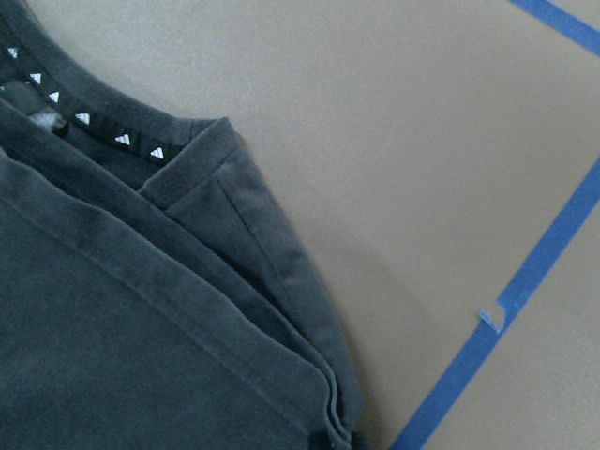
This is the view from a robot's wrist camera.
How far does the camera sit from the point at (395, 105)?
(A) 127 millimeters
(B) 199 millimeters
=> B
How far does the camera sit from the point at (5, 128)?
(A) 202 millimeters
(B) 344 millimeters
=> A
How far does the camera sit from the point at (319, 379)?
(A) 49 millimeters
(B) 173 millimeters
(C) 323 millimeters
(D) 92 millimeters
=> B
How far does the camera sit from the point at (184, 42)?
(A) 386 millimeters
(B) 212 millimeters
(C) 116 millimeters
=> B
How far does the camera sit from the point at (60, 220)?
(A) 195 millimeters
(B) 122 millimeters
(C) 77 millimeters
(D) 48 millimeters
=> A
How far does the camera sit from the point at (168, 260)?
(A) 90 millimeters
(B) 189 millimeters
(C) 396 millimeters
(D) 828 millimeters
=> B
